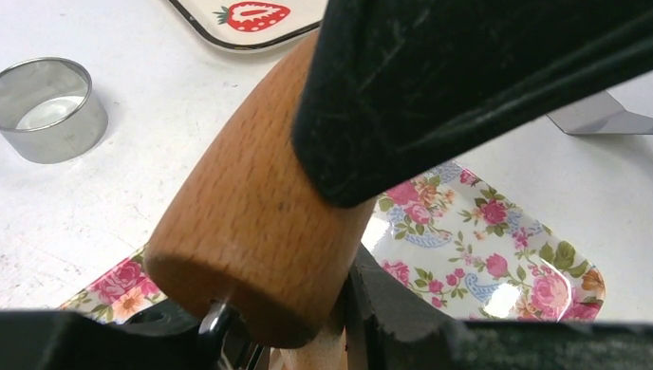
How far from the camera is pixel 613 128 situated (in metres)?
0.33

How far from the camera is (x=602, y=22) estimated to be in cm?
4.4

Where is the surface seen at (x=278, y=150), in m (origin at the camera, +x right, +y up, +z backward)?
(-0.008, 0.006, -0.070)

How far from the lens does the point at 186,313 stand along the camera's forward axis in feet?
0.26

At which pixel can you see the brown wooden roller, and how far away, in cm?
[251, 207], 6.6 cm

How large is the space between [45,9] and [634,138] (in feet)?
1.74

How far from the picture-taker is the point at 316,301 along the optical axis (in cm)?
6.6

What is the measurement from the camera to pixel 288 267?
64mm

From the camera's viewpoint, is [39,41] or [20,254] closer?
[20,254]

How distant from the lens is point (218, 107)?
0.32 m

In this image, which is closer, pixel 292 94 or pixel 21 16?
pixel 292 94

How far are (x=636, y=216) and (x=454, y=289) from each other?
15.5 centimetres

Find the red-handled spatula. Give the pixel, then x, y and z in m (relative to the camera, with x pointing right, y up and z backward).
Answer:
(621, 120), at (0.243, 0.053, -0.338)

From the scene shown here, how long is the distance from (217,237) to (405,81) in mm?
37

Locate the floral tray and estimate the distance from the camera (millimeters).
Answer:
(493, 247), 269 millimeters

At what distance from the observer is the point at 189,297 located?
0.233 feet

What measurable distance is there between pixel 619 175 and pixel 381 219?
0.636 ft

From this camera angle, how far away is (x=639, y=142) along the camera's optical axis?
0.33 m

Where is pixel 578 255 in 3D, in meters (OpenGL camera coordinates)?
(0.157, -0.044, -0.254)

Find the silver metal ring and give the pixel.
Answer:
[44,108]

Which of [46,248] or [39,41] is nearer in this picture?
[46,248]
